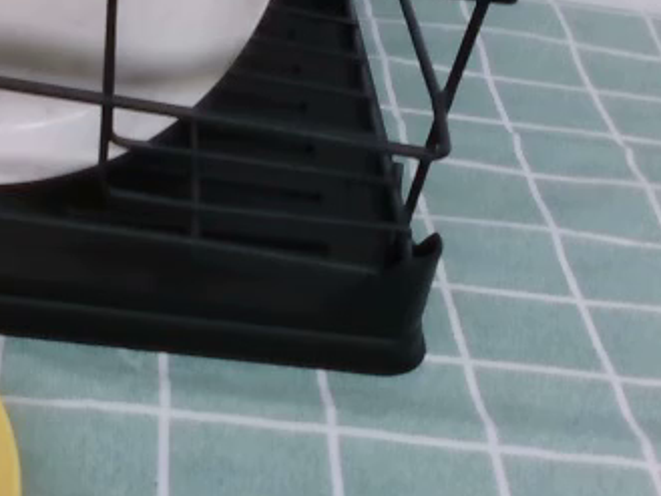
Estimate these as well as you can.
Q1. 0.84 m: is the surface at [242, 446] farther than that from the camera?
A1. Nope

Q2. How far away does the surface at [219, 348] sit from the point where this was shot?
A2. 0.385 m

Q3. Between the surface at [547, 163] and the surface at [15, 338], which is at greater depth?
A3. The surface at [547, 163]

Q4. distance from the surface at [15, 338] to the surface at [219, 348]?
A4. 0.065 m

Q5. The surface at [404, 484] is how far from the camera?
A5. 0.365 m

Q6. What's the depth to the surface at [647, 95]?
A6. 0.596 m

Q7. Does the surface at [549, 25] fall at a range of less than 0.3 m from the camera?
A7. Nope

